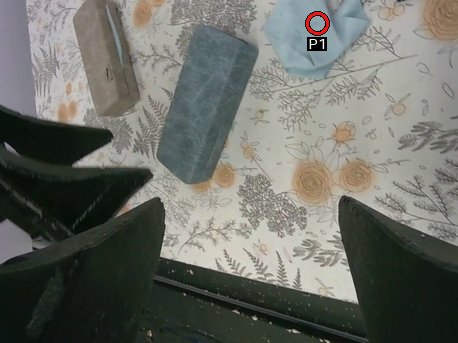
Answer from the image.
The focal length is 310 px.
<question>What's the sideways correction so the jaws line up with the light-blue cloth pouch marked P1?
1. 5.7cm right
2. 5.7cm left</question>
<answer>1</answer>
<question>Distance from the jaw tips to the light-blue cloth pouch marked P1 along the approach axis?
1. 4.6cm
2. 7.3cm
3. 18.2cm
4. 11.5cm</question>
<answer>3</answer>
